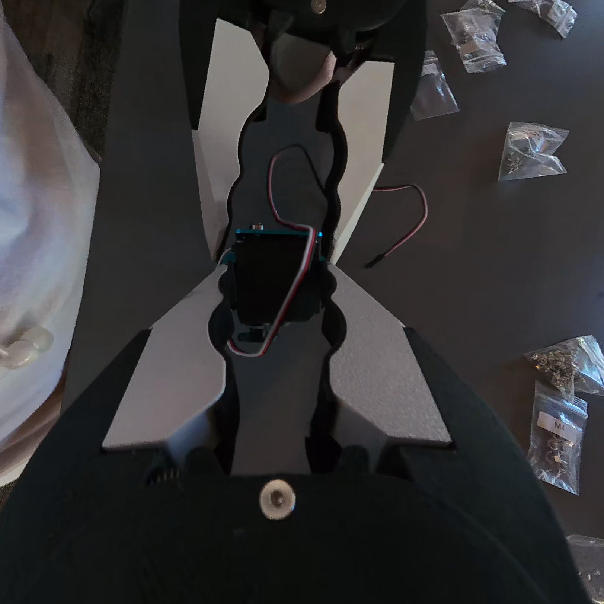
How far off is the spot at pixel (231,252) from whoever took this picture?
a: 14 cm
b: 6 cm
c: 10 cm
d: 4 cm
a
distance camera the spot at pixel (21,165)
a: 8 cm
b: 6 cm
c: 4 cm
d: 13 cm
d
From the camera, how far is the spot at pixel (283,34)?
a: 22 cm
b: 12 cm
b
